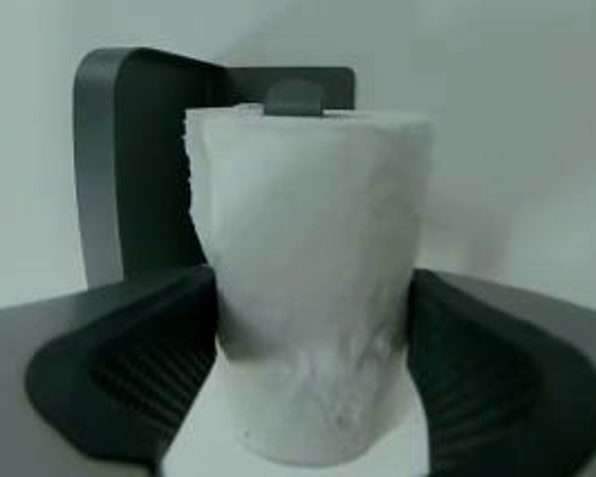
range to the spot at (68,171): 234 millimetres
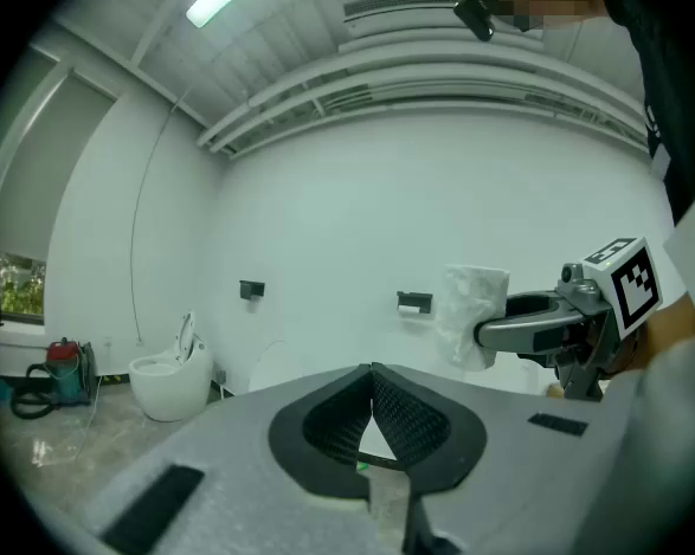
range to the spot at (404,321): 895 millimetres
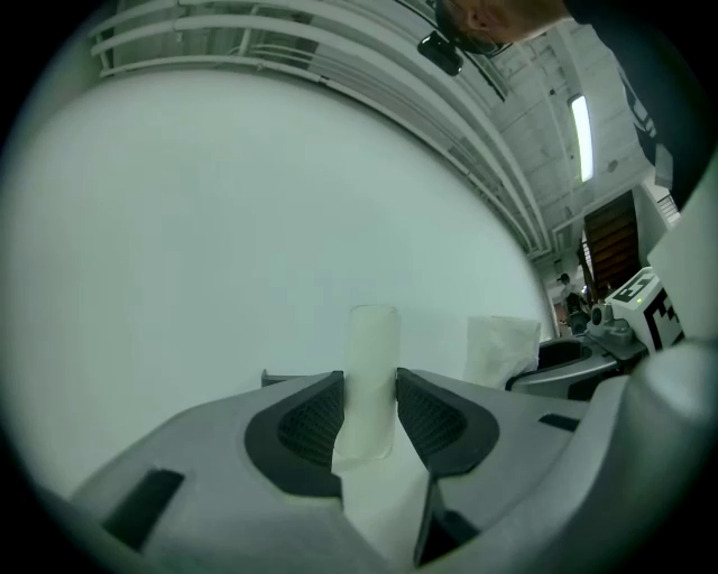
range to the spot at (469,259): 696 millimetres
